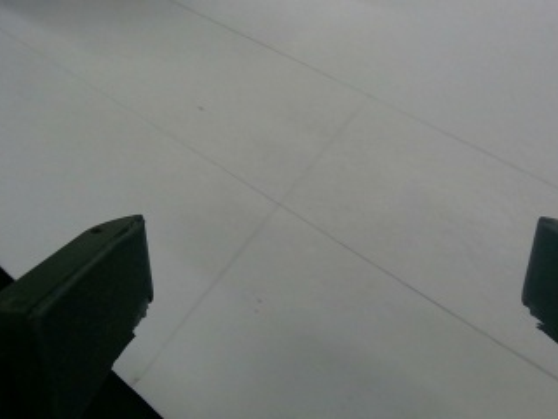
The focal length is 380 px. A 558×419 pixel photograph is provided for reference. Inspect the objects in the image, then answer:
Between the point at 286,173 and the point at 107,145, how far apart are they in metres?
0.11

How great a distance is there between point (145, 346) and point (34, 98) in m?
0.19

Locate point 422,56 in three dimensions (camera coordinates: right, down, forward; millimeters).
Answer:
(96, -102, 246)

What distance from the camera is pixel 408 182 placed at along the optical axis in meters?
0.20

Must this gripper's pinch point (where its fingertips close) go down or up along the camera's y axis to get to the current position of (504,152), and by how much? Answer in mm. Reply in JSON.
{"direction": "up", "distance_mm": 39}

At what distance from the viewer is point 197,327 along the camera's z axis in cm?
17.7

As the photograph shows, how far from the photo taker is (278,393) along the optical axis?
16.1cm

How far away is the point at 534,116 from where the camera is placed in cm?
21.7

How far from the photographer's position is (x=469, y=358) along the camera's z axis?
160mm

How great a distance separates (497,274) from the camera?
17.6cm

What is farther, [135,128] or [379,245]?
[135,128]

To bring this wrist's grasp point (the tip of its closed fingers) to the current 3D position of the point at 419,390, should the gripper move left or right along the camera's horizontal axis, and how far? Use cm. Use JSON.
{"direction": "right", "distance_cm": 4.4}

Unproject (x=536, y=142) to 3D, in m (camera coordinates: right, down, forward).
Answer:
(0.148, -0.039, 0.209)

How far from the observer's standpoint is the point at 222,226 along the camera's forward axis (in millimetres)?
201

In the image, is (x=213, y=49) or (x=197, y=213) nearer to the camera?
(x=197, y=213)

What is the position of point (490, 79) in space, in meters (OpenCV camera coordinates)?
(0.135, -0.083, 0.233)

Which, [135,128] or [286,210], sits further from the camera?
[135,128]

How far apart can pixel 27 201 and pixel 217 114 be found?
11.7 cm

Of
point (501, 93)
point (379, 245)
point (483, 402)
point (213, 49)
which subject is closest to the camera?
point (483, 402)

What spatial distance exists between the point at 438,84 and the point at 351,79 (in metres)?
0.06

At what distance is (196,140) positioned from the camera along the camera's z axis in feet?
0.75

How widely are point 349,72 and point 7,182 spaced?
8.49 inches

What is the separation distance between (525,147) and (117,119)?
244 mm

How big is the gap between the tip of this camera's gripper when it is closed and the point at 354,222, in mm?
87

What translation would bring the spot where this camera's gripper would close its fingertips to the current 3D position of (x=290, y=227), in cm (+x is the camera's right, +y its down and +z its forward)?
(-0.9, 0.3, 8.5)

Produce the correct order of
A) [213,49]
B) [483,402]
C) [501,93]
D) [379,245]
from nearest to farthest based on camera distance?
[483,402]
[379,245]
[501,93]
[213,49]

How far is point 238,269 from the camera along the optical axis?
0.619 feet
